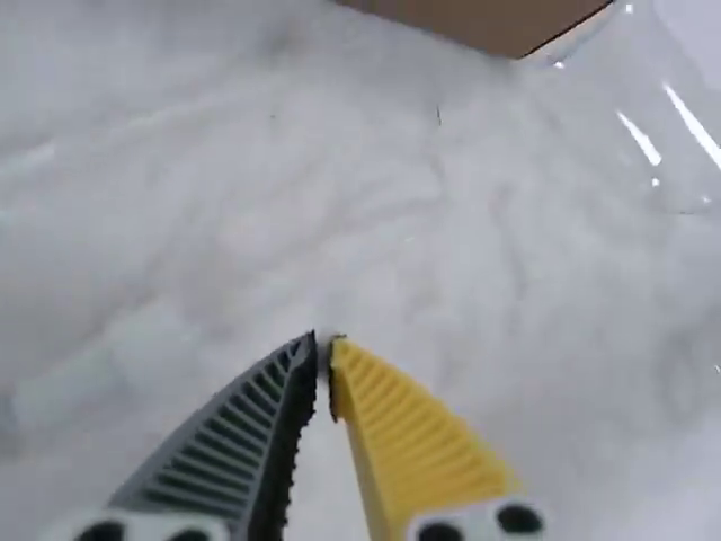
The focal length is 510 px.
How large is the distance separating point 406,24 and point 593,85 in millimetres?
98

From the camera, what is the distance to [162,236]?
0.487ft

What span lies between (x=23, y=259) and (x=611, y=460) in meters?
0.222

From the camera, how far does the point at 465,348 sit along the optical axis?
0.187 m

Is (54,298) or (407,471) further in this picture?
(54,298)

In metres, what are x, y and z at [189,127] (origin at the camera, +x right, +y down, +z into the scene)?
(-0.053, -0.044, 0.156)

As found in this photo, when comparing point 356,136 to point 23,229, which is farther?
point 356,136

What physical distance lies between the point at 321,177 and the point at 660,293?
168 mm

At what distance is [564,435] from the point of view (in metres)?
0.202

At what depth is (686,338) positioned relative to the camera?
238 mm

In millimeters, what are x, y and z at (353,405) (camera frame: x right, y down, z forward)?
(-2, 28, 108)

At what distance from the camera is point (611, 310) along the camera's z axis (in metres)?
0.220

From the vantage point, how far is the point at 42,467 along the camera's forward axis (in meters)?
0.128

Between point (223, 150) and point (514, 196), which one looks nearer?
point (223, 150)

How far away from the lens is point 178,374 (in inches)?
5.68

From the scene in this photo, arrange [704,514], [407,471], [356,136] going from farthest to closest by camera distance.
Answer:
[704,514]
[356,136]
[407,471]

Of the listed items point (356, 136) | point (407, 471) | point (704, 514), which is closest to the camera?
point (407, 471)

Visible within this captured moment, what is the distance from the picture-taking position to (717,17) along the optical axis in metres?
0.286

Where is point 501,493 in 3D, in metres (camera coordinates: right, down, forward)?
(0.023, 0.036, 0.083)

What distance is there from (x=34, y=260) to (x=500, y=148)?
0.166 m

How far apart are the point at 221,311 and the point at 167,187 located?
40mm

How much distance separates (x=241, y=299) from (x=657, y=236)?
7.66 inches

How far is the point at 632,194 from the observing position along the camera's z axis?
0.767 ft
